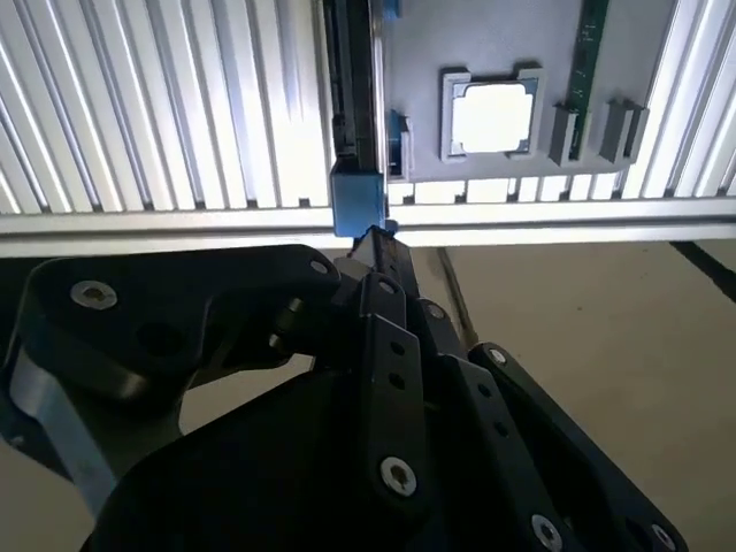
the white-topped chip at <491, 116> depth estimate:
30.0 centimetres
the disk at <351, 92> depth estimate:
16.1 centimetres
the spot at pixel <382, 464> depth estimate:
6.6 centimetres
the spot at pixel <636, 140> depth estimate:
29.5 centimetres
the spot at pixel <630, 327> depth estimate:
143.2 centimetres
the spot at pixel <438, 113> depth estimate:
31.0 centimetres
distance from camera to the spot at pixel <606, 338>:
146.2 centimetres
